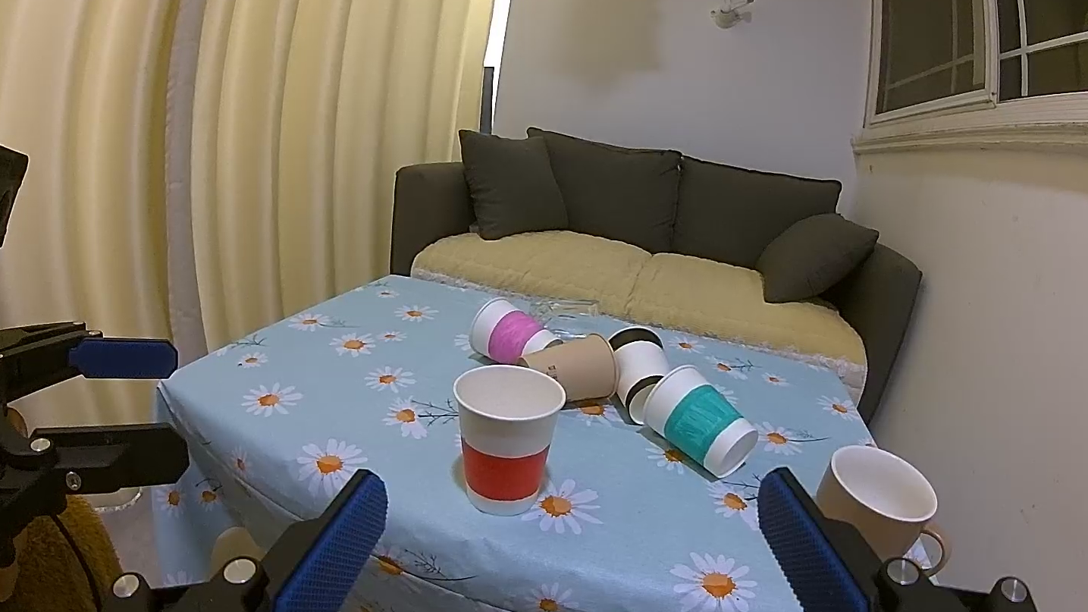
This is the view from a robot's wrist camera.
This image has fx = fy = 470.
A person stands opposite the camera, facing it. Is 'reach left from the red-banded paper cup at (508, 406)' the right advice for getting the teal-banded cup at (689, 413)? Yes.
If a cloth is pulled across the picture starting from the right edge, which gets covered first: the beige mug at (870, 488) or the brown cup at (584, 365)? The beige mug.
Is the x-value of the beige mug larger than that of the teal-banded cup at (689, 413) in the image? Yes.
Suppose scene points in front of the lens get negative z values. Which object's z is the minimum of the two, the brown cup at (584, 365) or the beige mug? The brown cup.
